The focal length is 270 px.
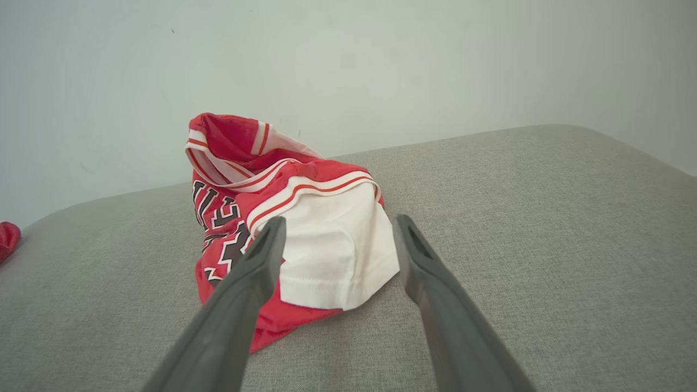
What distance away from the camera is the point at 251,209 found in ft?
0.814

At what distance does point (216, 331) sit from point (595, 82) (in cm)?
77.8

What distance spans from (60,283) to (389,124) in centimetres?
58.6

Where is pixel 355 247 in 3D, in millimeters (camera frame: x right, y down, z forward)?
(4, 21, 180)

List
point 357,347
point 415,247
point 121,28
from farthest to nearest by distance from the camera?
point 121,28 → point 357,347 → point 415,247

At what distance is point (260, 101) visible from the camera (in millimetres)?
571

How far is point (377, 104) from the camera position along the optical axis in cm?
57.0

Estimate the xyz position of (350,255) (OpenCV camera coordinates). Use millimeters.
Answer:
(1, 26, 177)

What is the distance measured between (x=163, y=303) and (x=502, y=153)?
16.47 inches

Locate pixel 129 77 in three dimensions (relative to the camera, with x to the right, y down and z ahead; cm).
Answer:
(-46.4, -29.4, 54.7)

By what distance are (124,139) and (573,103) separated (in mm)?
1013

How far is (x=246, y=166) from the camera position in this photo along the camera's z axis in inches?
10.87

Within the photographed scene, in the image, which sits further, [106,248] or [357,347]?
[106,248]

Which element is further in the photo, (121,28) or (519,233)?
(121,28)

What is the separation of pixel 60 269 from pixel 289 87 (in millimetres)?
472

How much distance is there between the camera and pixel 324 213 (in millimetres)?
211

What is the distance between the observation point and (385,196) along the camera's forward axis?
0.305 metres

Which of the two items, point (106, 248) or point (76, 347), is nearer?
point (76, 347)

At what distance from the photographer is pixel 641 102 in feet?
1.789

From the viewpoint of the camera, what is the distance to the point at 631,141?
0.588 m

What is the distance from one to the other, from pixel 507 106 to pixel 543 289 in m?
0.515

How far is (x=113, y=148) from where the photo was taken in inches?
24.82

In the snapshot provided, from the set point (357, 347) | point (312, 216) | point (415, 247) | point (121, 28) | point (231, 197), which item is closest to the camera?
point (415, 247)
